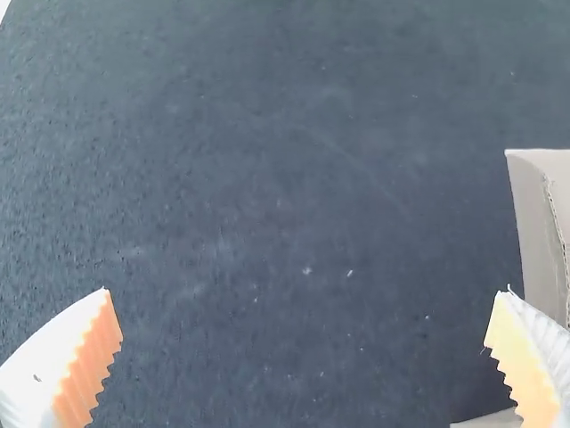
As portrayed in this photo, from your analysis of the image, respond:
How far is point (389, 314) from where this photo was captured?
29.5 centimetres

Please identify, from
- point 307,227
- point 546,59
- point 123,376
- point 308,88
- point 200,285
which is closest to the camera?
point 123,376

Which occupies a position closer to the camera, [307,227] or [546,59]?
[307,227]

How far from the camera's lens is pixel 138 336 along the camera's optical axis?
0.275 meters

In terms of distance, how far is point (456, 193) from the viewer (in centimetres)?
33.3

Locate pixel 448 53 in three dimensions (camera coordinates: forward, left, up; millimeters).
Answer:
(388, -122, 147)

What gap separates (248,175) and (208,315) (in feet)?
0.317

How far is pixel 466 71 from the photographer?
381 millimetres

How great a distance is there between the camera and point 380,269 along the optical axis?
306mm

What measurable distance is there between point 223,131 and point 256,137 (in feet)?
0.080

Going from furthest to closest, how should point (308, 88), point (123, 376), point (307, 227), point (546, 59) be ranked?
point (546, 59) > point (308, 88) > point (307, 227) > point (123, 376)

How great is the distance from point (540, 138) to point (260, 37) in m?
0.245

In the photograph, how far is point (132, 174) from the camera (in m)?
0.316

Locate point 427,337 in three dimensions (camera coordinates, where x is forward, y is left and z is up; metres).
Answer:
(0.292, -0.075, -0.071)

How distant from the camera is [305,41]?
37.5 centimetres

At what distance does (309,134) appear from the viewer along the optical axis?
13.39 inches

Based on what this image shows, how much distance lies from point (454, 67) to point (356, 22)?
0.092 meters

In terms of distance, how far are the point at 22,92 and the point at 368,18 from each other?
1.014 feet

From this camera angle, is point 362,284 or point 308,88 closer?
point 362,284

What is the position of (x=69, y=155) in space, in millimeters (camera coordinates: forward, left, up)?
(317, 173, 49)

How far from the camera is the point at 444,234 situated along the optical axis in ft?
1.050

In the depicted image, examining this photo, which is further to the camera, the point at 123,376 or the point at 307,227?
the point at 307,227

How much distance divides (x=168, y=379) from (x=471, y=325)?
0.630 ft
